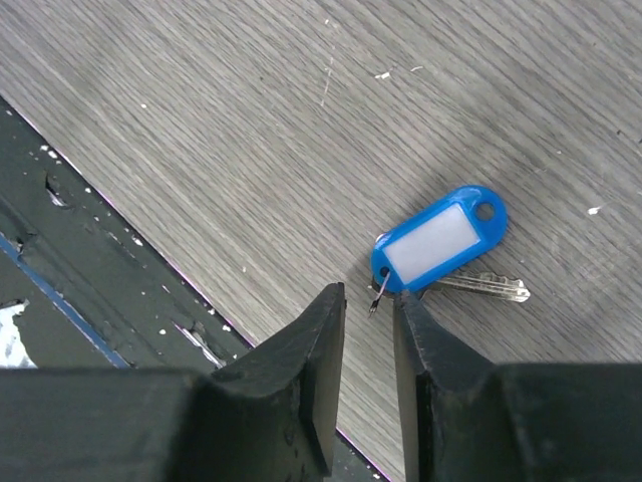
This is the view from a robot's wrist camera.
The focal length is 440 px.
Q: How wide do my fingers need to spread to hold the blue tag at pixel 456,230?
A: 2.2 cm
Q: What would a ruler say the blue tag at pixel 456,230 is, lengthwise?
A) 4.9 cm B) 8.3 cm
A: A
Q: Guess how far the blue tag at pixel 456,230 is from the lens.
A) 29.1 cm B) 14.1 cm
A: B
